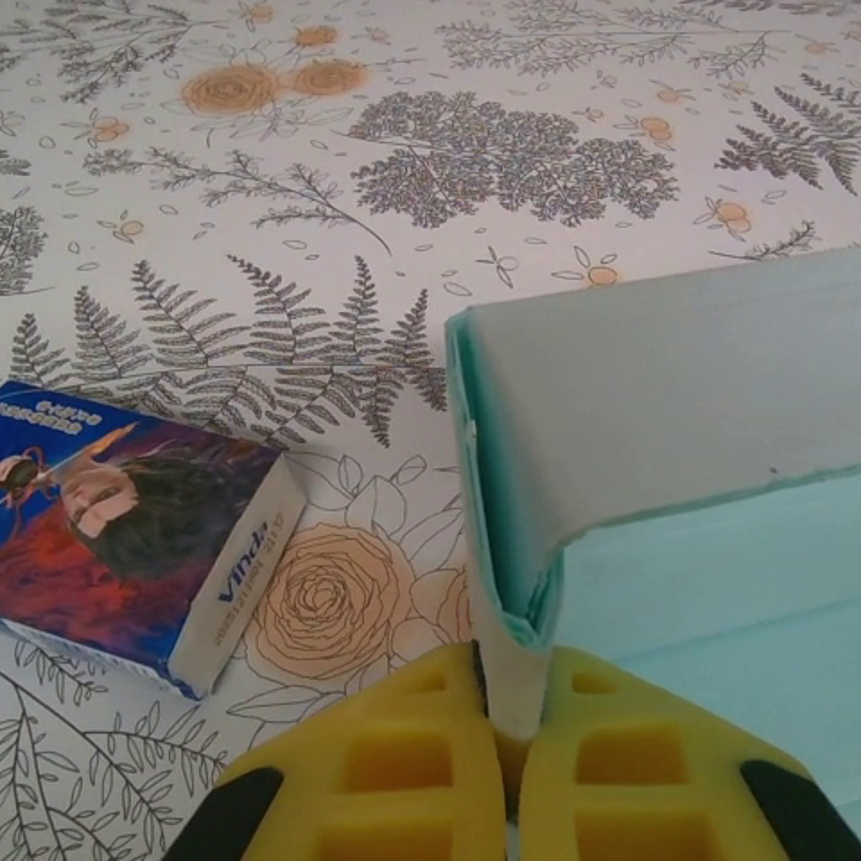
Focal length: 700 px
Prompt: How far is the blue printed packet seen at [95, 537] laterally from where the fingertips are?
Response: 3.3 inches to the left.

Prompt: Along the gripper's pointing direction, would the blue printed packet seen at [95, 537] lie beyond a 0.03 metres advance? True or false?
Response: True.

